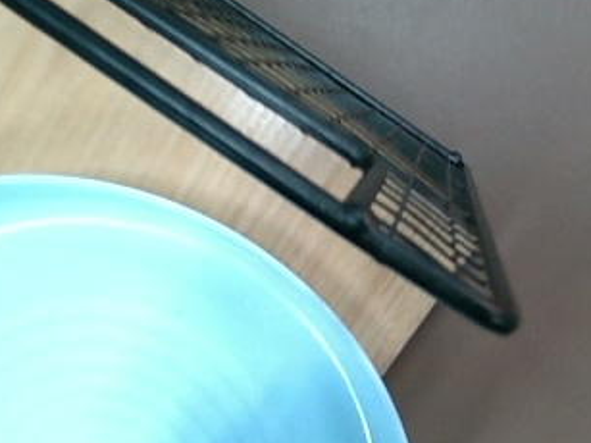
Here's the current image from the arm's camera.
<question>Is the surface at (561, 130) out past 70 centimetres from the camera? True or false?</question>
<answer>false</answer>
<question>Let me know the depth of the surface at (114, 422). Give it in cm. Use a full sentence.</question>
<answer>Relative to the camera, the surface at (114, 422) sits at a depth of 22.0 centimetres.</answer>
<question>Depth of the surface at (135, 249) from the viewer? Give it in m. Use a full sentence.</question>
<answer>From the viewpoint of this photo, the surface at (135, 249) is 0.208 metres away.</answer>
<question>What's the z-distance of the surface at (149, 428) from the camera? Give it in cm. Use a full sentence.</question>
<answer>The distance between the lens and the surface at (149, 428) is 21.9 centimetres.</answer>
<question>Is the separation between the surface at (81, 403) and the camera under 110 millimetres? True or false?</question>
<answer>false</answer>
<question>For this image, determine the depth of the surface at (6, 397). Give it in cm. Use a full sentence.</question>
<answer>Relative to the camera, the surface at (6, 397) sits at a depth of 22.5 centimetres.</answer>
